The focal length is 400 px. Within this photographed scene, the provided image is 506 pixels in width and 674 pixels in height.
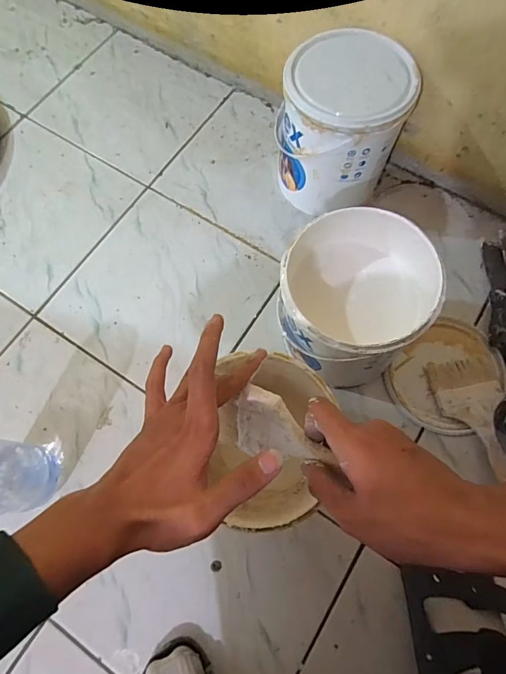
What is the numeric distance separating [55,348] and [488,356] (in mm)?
677

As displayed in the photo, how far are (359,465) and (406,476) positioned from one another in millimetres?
29

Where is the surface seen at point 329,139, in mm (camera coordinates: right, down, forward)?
(105, -271, 551)

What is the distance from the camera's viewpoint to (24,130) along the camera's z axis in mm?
775

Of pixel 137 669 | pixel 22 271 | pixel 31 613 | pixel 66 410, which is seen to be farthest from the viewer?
pixel 22 271

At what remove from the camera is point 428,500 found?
0.244m

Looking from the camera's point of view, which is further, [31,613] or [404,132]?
[404,132]

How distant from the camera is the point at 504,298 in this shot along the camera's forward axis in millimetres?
644

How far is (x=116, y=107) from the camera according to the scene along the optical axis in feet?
2.620

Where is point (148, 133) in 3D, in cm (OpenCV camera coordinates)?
(-20.2, -39.6, 78.1)

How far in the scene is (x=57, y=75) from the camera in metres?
0.825

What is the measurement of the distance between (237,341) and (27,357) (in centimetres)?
33.0

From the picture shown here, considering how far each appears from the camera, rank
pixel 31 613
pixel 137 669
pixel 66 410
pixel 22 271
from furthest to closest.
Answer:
pixel 22 271 → pixel 66 410 → pixel 137 669 → pixel 31 613

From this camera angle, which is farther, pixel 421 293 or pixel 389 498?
pixel 421 293

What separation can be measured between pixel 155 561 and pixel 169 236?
0.505 metres

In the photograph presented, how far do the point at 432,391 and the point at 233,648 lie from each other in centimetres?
44.2

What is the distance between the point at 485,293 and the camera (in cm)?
66.4

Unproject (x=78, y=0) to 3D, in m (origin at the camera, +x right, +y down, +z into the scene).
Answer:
(-0.385, -0.744, 0.888)

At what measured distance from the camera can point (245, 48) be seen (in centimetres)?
73.9

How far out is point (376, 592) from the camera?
527 mm

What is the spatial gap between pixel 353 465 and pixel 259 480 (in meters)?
0.064

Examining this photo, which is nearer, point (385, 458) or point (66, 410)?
point (385, 458)

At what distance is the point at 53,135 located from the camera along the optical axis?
0.773m
